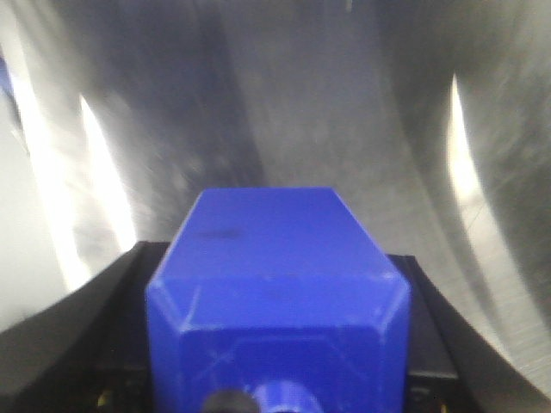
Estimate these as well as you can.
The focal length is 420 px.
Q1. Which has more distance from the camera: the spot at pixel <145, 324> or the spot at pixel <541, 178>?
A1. The spot at pixel <541, 178>

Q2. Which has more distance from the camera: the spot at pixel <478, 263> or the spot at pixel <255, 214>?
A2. The spot at pixel <478, 263>

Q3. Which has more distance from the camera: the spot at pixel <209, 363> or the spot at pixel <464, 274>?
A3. The spot at pixel <464, 274>

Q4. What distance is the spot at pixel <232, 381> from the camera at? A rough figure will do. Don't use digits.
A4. Seven centimetres

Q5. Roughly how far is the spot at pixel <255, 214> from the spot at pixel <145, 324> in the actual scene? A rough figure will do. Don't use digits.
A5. Four centimetres

